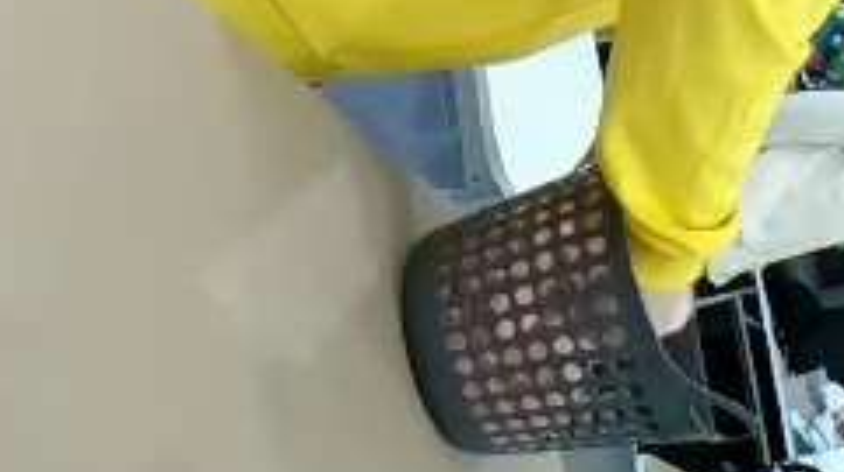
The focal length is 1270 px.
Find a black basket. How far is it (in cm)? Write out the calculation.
Location: (541, 354)
Opposite edges: (490, 211), (584, 444)
Span in pixels = √((584 - 490)² + (444 - 211)²) = 251 px
Real span ≈ 19.2 cm
Depth = focal length · real span / span in pixels = 1270 · 19.2 / 251 = 97.1 cm
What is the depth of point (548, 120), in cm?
152.2
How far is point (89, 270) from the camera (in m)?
0.595
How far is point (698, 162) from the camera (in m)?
0.813
